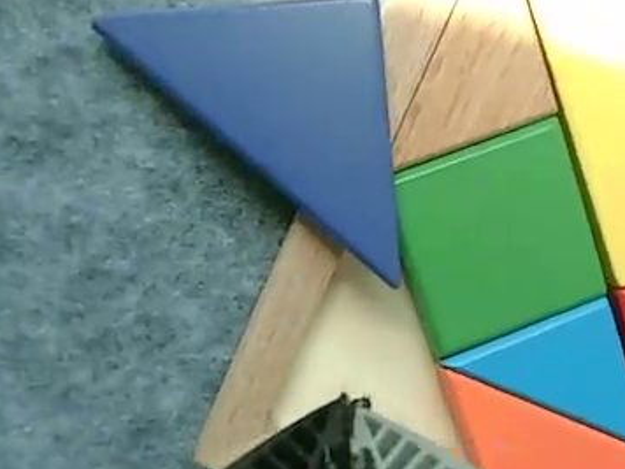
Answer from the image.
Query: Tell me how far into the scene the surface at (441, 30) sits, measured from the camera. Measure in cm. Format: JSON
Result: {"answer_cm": 14.1}
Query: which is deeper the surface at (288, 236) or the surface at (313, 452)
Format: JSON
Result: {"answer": "surface at (288, 236)"}
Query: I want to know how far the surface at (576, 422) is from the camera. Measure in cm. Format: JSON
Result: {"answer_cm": 14.9}
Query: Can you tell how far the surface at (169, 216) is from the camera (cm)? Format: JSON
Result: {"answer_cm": 14.8}
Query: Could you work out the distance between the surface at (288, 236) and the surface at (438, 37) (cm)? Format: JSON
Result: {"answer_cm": 4.4}
